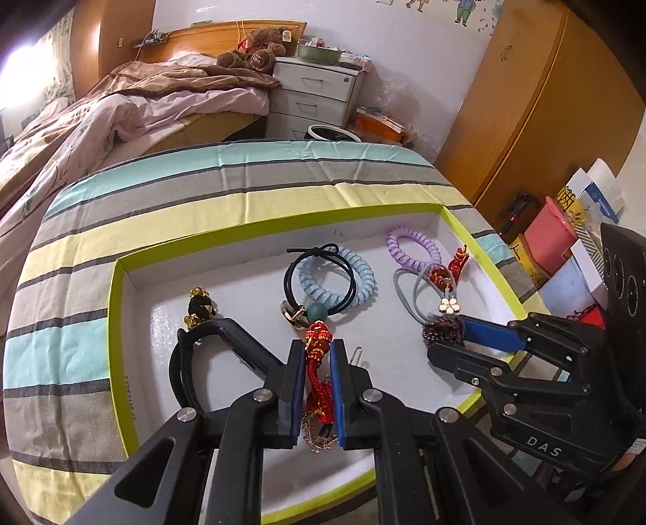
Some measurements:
Along the camera's viewing axis, point (389, 93) is one hundred ten centimetres out.
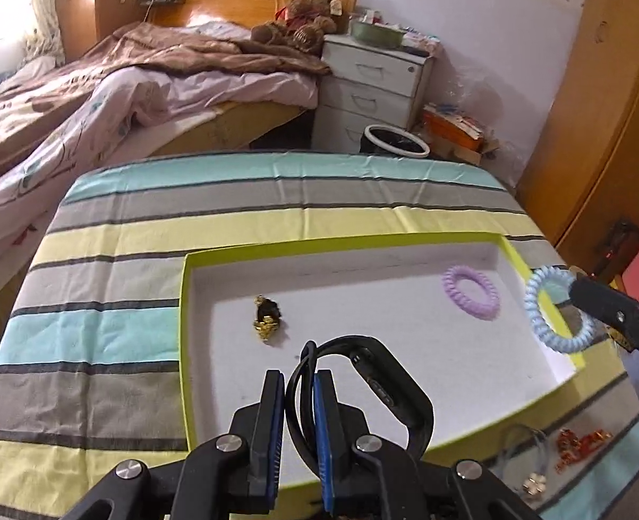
Along the camera's viewing axis, the gold charm at (525, 459) is sixteen centimetres out.
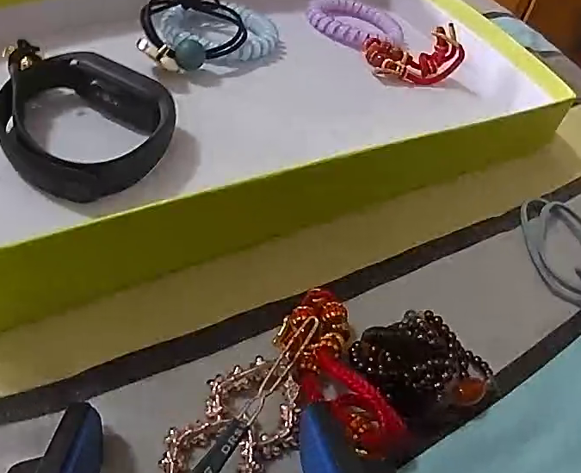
Along the camera's viewing axis, point (538, 295) is eighteen centimetres out.
